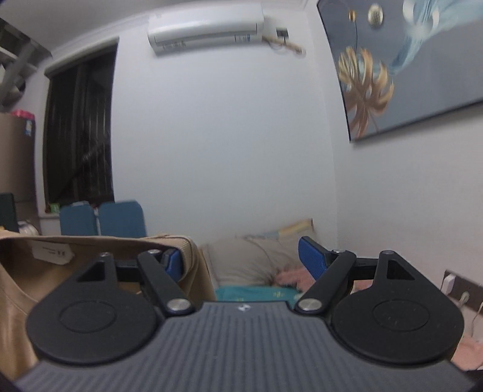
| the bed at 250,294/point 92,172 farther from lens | Point 92,172 |
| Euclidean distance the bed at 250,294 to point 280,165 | 0.8 m |
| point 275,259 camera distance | 1.2 m |
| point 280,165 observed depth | 1.4 m |
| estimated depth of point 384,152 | 0.9 m |
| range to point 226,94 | 1.4 m |
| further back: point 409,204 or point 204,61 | Point 204,61 |
